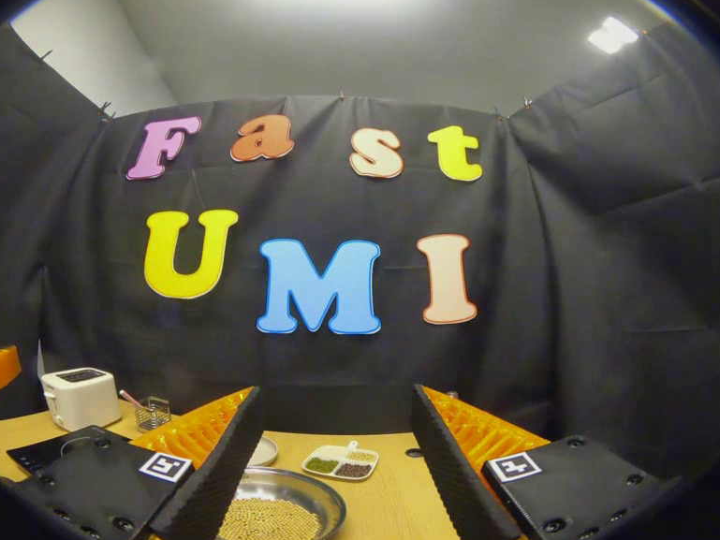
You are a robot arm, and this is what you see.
The spot at pixel (469,125) has a depth from the camera of 1113 mm.
The spot at pixel (326,98) has a depth from the camera of 1096 mm.
The spot at pixel (216,73) has a depth from the camera of 1791 mm.
The spot at pixel (212,114) has a depth from the camera of 988 mm.
The spot at pixel (221,319) has a depth from the camera of 814 mm.
